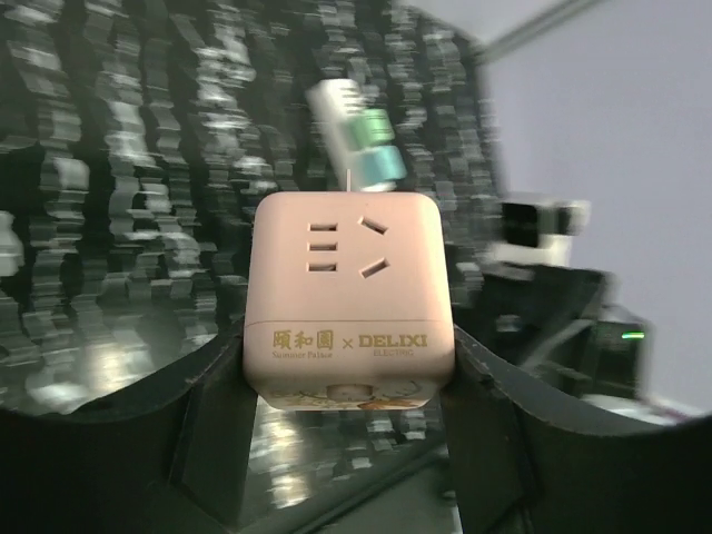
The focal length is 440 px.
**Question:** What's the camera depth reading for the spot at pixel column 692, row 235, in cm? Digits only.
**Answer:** 70.6

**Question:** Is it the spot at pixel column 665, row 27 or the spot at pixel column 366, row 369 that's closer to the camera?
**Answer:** spot at pixel column 366, row 369

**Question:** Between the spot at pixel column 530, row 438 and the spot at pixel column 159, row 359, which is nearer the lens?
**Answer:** spot at pixel column 530, row 438

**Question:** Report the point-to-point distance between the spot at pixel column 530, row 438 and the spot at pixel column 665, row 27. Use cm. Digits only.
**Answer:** 91.1

